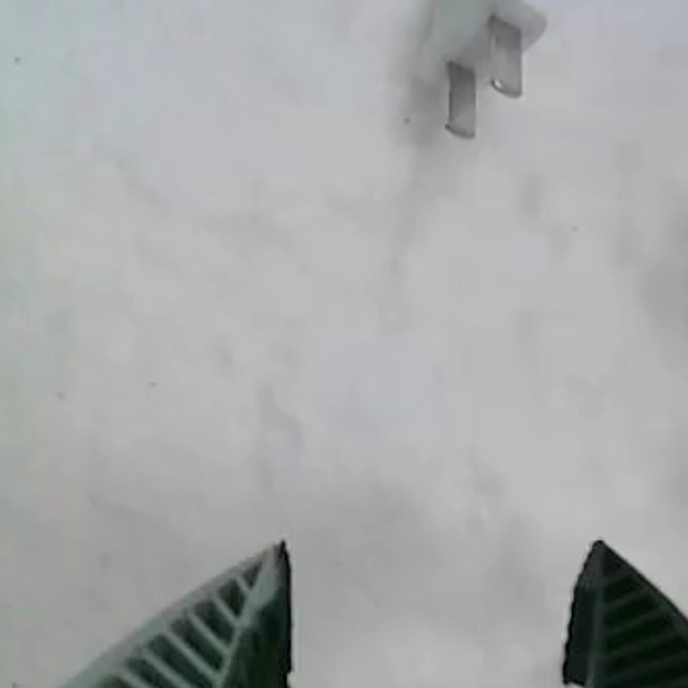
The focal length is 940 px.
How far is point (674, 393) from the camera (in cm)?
15.6
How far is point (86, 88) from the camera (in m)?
0.184
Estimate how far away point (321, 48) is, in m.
0.175
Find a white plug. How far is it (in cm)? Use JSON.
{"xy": [485, 28], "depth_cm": 16.1}
